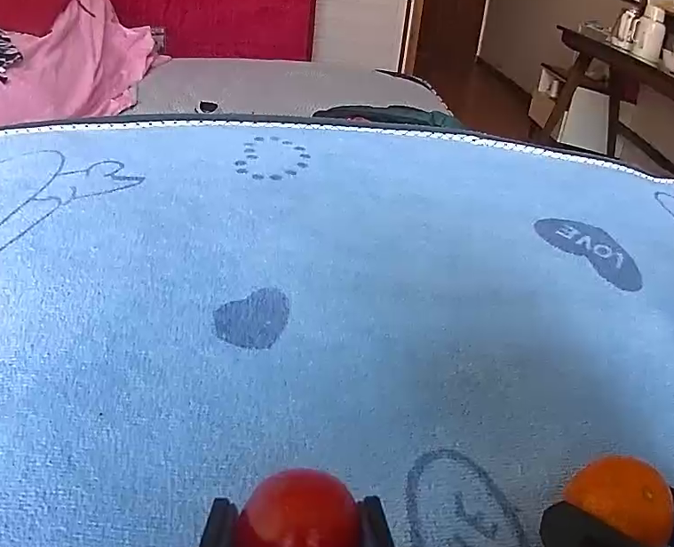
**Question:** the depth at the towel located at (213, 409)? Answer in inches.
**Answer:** Depth: 7.0 inches.

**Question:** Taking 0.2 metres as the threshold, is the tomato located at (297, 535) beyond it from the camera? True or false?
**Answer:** False.

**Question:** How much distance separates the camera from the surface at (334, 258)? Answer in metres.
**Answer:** 0.260 metres from the camera.

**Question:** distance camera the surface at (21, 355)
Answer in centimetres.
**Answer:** 18.2 centimetres from the camera.

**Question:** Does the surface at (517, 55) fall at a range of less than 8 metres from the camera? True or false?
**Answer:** True.

